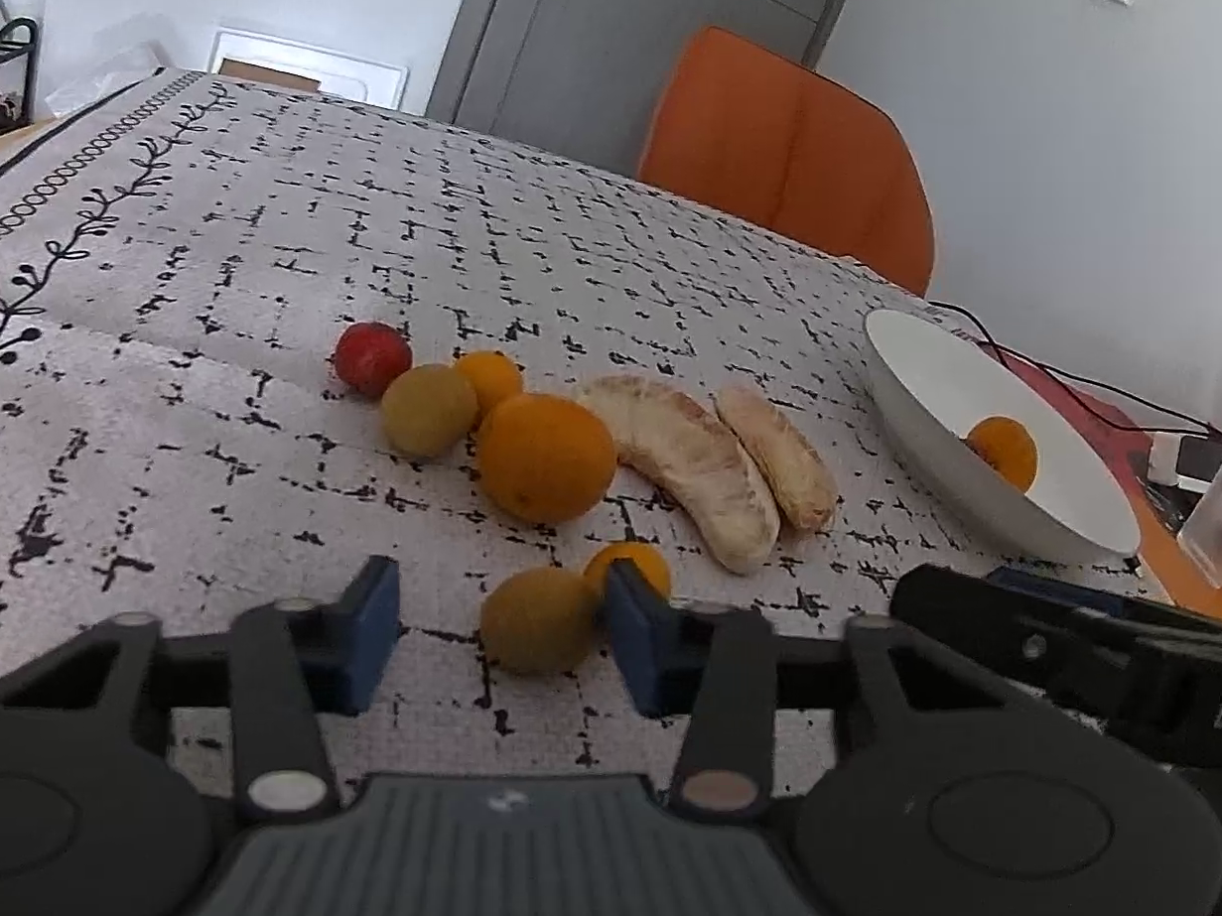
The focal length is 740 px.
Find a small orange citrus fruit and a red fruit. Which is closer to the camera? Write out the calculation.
Small orange citrus fruit: at (548, 459), depth: about 19.5 cm
Red fruit: at (371, 357), depth: about 21.9 cm
Compare the depths: 19.5 < 21.9
Closer to the camera: small orange citrus fruit
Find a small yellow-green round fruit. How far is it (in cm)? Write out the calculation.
Pixel: (432, 406)
Opposite edges: (392, 445), (462, 375)
Size in the image = sqrt((462 - 392)^2 + (445 - 375)^2) = 99 px
Physical size: about 2.8 cm
Distance from the camera = focal length * physical size / size in the image = 740 * 2.8 / 99 = 20.9 cm
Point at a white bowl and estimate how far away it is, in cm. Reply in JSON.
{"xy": [934, 384], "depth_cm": 39.3}
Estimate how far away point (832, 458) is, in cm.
30.1
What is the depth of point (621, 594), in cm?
12.7
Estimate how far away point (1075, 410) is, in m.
0.61
